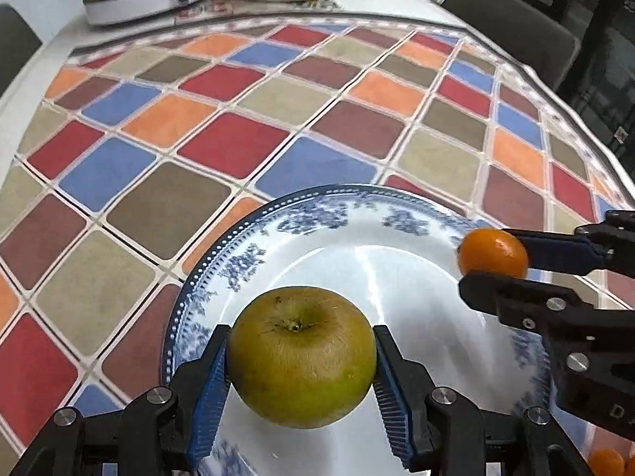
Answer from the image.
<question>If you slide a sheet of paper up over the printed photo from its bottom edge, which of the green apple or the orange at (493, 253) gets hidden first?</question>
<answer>The green apple.</answer>
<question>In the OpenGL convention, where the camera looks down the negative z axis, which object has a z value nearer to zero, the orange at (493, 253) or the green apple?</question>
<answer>The green apple.</answer>
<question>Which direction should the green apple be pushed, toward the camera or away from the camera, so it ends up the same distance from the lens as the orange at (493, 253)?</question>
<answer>Away from the camera.</answer>
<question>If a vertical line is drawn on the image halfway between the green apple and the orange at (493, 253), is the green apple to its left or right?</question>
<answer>Left.</answer>
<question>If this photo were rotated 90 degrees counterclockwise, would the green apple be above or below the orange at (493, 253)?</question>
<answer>Below.</answer>
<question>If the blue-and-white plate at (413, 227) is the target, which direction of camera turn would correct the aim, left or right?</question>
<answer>Right.</answer>
